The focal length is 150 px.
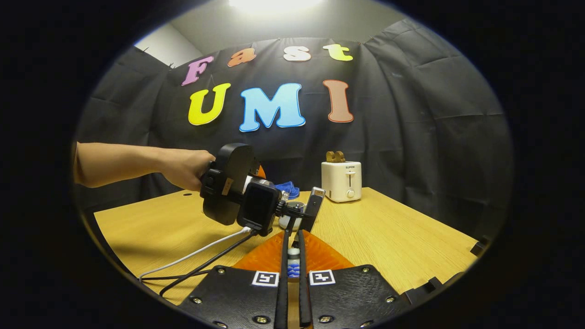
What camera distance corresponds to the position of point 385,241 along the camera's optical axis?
0.213 metres

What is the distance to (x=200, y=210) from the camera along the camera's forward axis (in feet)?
1.466

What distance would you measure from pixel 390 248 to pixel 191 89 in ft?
4.387

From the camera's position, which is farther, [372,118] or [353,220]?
[372,118]

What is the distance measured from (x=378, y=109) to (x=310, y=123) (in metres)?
0.421

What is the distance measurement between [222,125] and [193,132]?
21.2 centimetres

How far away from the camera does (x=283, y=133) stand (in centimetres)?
73.4

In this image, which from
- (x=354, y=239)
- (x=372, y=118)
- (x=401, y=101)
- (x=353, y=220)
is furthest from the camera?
(x=372, y=118)

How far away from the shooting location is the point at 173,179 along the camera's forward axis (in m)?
0.157

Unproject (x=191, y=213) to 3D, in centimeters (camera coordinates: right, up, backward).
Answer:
(-36.0, -19.6, -40.5)

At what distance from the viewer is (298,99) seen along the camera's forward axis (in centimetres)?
73.2

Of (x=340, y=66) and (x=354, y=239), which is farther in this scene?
(x=340, y=66)

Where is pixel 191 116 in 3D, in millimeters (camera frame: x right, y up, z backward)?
(-632, 348, -723)

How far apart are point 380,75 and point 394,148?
548mm

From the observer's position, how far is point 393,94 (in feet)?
1.981

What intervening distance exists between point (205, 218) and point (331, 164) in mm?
491

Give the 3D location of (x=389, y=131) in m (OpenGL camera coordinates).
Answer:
(0.520, 0.203, -0.650)

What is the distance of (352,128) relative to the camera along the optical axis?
740 millimetres

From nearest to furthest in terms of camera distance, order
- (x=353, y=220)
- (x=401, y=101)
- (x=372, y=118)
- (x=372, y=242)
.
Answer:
(x=372, y=242) → (x=353, y=220) → (x=401, y=101) → (x=372, y=118)

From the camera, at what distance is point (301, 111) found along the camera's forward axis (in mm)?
731

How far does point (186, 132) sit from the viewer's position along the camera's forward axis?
2.397 ft

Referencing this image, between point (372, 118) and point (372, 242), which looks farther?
point (372, 118)

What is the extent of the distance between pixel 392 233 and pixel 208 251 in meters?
0.394
